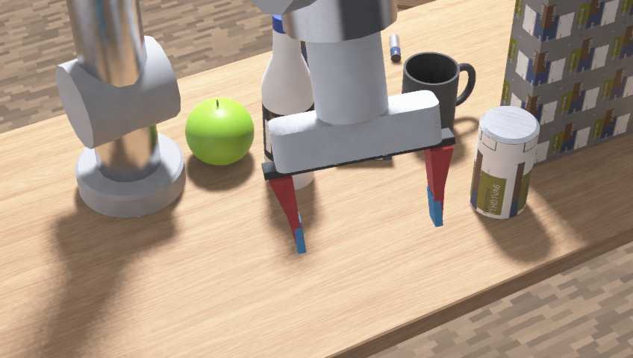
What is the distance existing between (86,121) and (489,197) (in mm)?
457

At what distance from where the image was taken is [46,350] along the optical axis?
1.066m

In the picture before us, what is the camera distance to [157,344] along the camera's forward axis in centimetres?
107.1

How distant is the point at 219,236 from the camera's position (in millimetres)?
1188

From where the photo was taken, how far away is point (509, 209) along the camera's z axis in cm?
119.4

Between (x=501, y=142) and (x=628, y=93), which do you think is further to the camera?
(x=628, y=93)

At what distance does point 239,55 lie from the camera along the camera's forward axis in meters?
3.067

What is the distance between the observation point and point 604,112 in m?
1.270

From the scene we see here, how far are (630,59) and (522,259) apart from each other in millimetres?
279

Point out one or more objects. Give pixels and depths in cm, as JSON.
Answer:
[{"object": "can", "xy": [503, 162], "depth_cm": 114.5}]

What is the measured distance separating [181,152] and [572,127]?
47.3cm

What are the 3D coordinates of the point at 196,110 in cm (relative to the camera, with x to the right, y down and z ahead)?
(-14.4, -8.3, 124.7)

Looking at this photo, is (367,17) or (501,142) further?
(501,142)

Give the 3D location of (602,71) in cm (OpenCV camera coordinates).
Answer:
(33.6, -12.6, 122.0)

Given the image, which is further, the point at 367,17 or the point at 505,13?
the point at 505,13

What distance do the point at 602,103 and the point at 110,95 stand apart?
0.583 metres

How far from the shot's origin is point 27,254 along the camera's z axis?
3.828 feet

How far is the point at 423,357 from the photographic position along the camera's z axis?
7.335 feet
